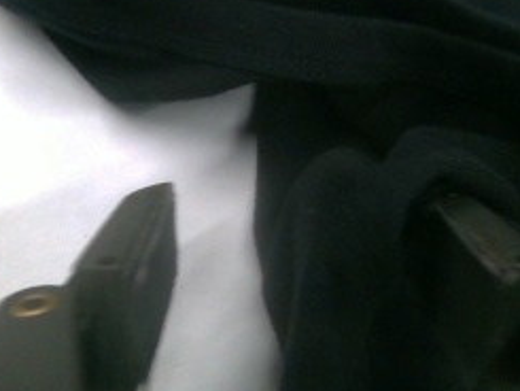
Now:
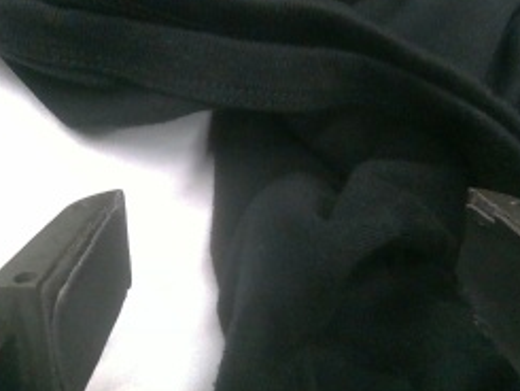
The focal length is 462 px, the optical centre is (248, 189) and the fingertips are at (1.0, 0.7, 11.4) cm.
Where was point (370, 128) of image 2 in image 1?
[422, 112]
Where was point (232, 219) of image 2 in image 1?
[275, 202]
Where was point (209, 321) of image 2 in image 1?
[251, 304]
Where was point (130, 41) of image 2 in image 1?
[182, 11]
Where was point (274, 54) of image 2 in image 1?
[332, 23]
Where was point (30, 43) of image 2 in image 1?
[78, 14]
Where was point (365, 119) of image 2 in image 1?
[417, 97]
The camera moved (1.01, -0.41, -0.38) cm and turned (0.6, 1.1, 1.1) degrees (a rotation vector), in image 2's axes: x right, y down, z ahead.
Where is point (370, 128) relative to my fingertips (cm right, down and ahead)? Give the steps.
Match in image 1: (422, 112)
Lens distortion: small
Corrected for the turn = (422, 112) rotated by (-0.6, -1.1, -1.1) degrees = (410, 114)
Parallax in x = 410 − 370 = 40 px
Pixels from centre = 410 − 248 = 162 px
Depth = (focal length × move right − pixels from centre × move ahead) / parallax = (462 × 1.01 − 162 × (-0.38)) / 40 = (466.62 − (-61.56)) / 40 = 528.18 / 40 = 13.2 cm
Right of the camera = (x − centre x) × depth / focal length = (370 − 248) × 13.2 / 462 = 3.5 cm
Down from the camera = (y − centre y) × depth / focal length = (128 − 189) × 13.2 / 462 = -1.7 cm
From the fingertips = (right, down, depth) − fingertips = (3.5, -1.7, 13.2) − (1.0, 0.7, 11.4) = (2.5, -2.4, 1.8) cm
Would the fingertips close on that exact spot? no
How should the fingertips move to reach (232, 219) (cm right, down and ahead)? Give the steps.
Match in image 1: (275, 202)
Lens distortion: small
Corrected for the turn = (275, 202) rotated by (-0.6, -1.1, -1.1) degrees = (266, 206)
Parallax in x = 266 − 232 = 34 px
Pixels from centre = 266 − 248 = 18 px
Depth = (focal length × move right − pixels from centre × move ahead) / parallax = (462 × 1.01 − 18 × (-0.38)) / 34 = (466.62 − (-6.84)) / 34 = 473.46 / 34 = 13.9 cm
Right of the camera = (x − centre x) × depth / focal length = (232 − 248) × 13.9 / 462 = -0.5 cm
Down from the camera = (y − centre y) × depth / focal length = (219 − 189) × 13.9 / 462 = 0.9 cm
From the fingertips = (right, down, depth) − fingertips = (-0.5, 0.9, 13.9) − (1.0, 0.7, 11.4) = (-1.5, 0.2, 2.5) cm
Would the fingertips close on that exact spot? no
